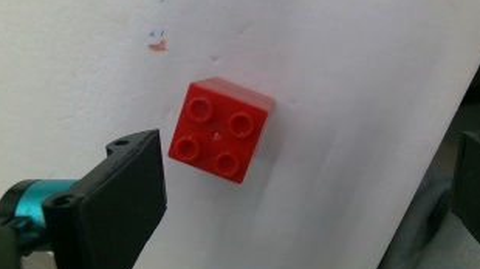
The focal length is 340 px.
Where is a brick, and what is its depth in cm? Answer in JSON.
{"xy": [220, 130], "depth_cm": 12.6}
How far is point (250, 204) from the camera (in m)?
0.170
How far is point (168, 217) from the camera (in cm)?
17.5
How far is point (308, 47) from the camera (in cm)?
15.4
